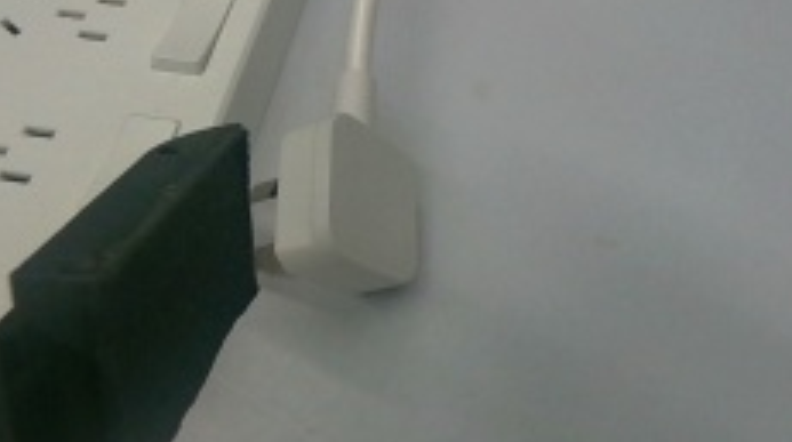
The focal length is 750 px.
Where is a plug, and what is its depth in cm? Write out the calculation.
Location: (348, 234)
Edges: (346, 114), (346, 289)
Size in the image = 289 - 114 = 175 px
Real size ≈ 4.0 cm
Depth = focal length × real size / size in the image = 750 × 4.0 / 175 = 17.1 cm
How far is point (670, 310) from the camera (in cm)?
18.5
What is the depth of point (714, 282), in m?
0.190
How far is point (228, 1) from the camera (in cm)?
20.5
